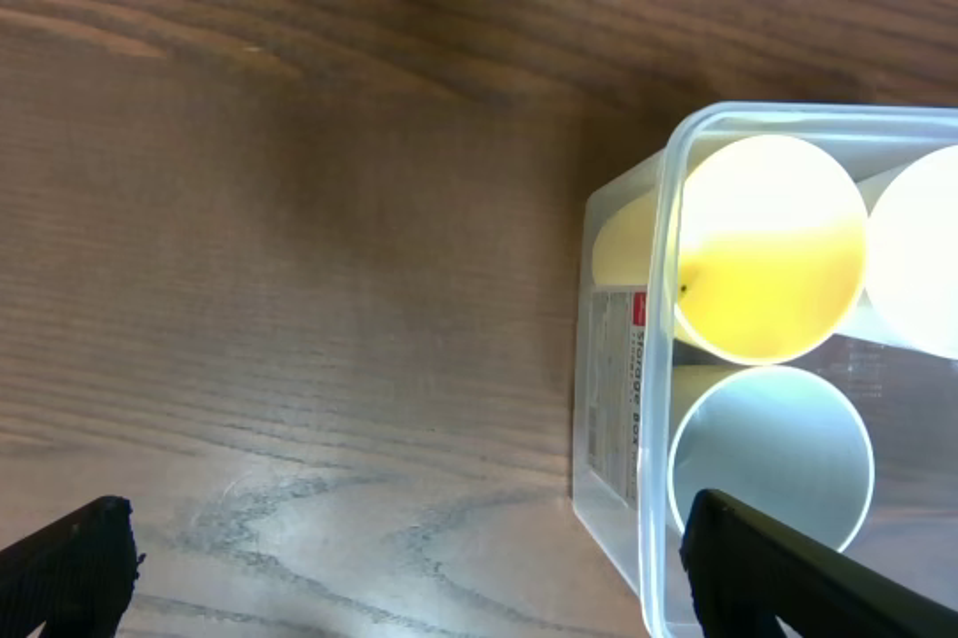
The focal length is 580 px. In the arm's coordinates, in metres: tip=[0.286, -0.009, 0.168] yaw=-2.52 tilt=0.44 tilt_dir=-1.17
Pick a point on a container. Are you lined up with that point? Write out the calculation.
Container: pixel (900, 383)
Going straight down, the gripper lands at: (357, 381)
Gap right in the image ≈ 0.281 m
Gap up in the image ≈ -0.001 m
Image right, in the arm's axes = (cos(yaw), sin(yaw)) = (cos(-2.52), sin(-2.52)) = (-0.813, -0.582)
Image up, in the arm's axes = (-sin(yaw), cos(yaw)) = (0.582, -0.813)
Move = gap right * image right + gap up * image up = 0.281 * (-0.813, -0.582) + (-0.001) * (0.582, -0.813) = (-0.229, -0.163) m
New position = tip + move = (0.286, -0.009) + (-0.229, -0.163) = (0.057, -0.172) m
Distance to move = sqrt((-0.229)^2 + (-0.163)^2) = 0.281 m
Lined up (within 0.02 m)? 0.281 >= 0.02, so no
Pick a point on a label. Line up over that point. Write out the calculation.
Label: pixel (612, 417)
Going straight down, the gripper lands at: (357, 381)
Gap right in the image ≈ 0.105 m
Gap up in the image ≈ -0.009 m
Image right, in the arm's axes = (cos(yaw), sin(yaw)) = (cos(-2.52), sin(-2.52)) = (-0.813, -0.582)
Image up, in the arm's axes = (-sin(yaw), cos(yaw)) = (0.582, -0.813)
Move = gap right * image right + gap up * image up = 0.105 * (-0.813, -0.582) + (-0.009) * (0.582, -0.813) = (-0.091, -0.054) m
New position = tip + move = (0.286, -0.009) + (-0.091, -0.054) = (0.195, -0.063) m
Distance to move = sqrt((-0.091)^2 + (-0.054)^2) = 0.106 m
Lined up before the move (within 0.02 m)? 0.106 >= 0.02, so no
